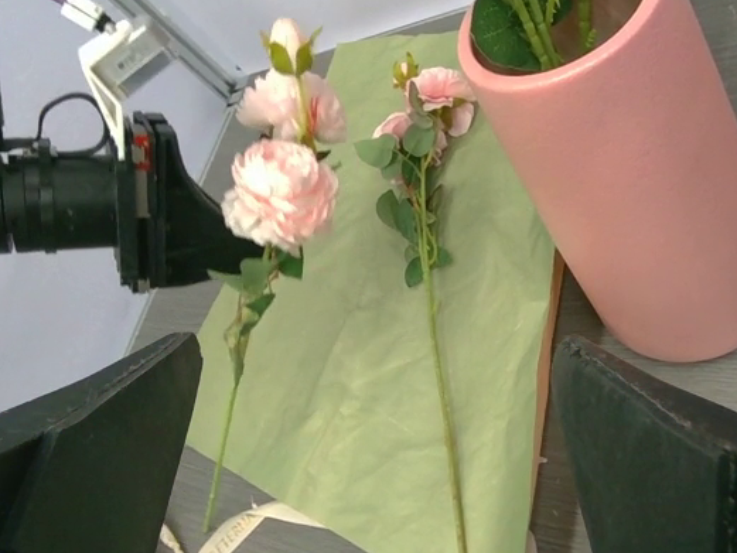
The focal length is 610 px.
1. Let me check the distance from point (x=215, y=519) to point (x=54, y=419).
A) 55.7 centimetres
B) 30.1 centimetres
A) 55.7 centimetres
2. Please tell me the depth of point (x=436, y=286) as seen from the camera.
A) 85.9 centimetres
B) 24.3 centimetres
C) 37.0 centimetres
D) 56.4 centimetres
D) 56.4 centimetres
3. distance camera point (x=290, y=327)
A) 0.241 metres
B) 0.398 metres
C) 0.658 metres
C) 0.658 metres
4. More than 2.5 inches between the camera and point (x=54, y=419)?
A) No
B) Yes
B) Yes
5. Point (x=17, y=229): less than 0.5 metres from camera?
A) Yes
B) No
A) Yes
